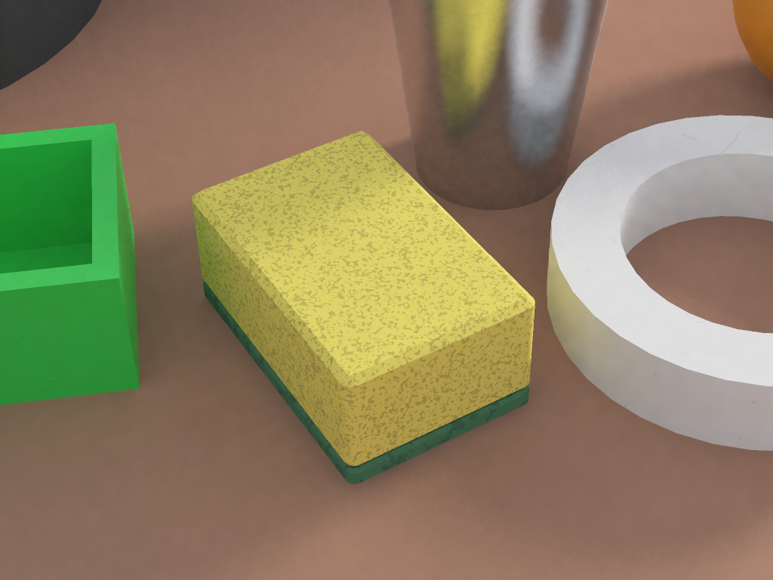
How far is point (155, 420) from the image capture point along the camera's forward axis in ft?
1.317

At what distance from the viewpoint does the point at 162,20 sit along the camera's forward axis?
21.49 inches

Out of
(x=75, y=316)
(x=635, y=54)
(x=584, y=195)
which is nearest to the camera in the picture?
(x=75, y=316)

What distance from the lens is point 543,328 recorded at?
16.72 inches

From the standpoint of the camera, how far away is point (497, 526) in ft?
1.225

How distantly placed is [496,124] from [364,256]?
0.071 meters

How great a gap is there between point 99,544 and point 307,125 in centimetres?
17.8

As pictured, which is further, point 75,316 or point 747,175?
point 747,175

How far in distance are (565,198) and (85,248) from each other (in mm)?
143

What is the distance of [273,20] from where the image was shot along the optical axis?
1.785 feet

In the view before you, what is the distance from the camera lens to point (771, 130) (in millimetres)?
451

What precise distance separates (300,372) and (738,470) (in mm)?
115

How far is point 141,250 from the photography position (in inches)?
17.81

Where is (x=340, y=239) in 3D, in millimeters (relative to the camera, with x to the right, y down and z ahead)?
(-12, -13, 395)

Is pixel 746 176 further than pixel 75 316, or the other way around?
pixel 746 176

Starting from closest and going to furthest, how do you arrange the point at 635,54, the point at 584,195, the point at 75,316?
the point at 75,316 < the point at 584,195 < the point at 635,54

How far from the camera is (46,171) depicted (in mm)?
431

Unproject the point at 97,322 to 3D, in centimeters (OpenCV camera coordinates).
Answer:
(-7.5, 0.8, 39.1)

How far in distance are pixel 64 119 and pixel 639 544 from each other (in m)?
0.246

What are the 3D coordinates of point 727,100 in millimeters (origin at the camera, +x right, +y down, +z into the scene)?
(114, -64, 503)

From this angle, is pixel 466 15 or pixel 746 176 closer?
pixel 466 15

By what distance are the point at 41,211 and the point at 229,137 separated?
77 millimetres

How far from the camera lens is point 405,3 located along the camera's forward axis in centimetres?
41.9
